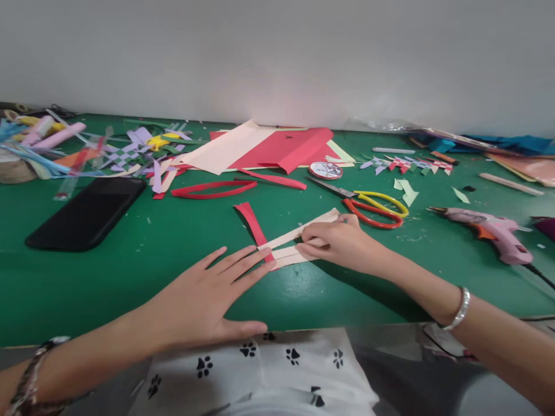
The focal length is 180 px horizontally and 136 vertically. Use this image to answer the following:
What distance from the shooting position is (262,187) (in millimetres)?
339

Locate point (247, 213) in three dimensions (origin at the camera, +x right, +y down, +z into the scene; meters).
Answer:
(-0.047, 0.012, 0.287)

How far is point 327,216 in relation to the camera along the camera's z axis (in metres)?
0.289

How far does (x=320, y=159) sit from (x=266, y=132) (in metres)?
0.194

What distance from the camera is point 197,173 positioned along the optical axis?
349 millimetres

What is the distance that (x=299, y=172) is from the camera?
0.386 meters

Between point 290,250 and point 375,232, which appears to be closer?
point 290,250

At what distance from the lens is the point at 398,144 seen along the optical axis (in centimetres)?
54.9

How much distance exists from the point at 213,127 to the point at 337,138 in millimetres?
353

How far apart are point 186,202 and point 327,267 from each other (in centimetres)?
25.0

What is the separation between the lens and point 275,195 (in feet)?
1.088

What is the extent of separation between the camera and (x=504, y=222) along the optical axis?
0.326m

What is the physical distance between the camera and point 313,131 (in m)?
0.537

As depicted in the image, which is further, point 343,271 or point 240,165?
point 240,165

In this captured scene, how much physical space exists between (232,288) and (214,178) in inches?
9.97

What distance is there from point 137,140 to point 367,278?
52.6 cm

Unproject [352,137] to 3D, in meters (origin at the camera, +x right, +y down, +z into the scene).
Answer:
(0.218, -0.274, 0.549)

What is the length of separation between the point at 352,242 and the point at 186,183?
29.9 cm

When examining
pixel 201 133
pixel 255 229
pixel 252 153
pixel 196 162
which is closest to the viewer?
pixel 255 229

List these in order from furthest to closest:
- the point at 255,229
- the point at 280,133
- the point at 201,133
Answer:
the point at 280,133 > the point at 201,133 > the point at 255,229

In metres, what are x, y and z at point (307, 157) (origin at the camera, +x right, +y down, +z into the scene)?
(0.068, -0.157, 0.431)

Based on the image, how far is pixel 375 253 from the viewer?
20.5cm
